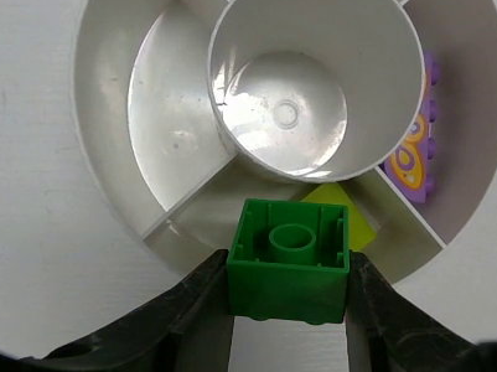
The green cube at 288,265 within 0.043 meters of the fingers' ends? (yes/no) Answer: Yes
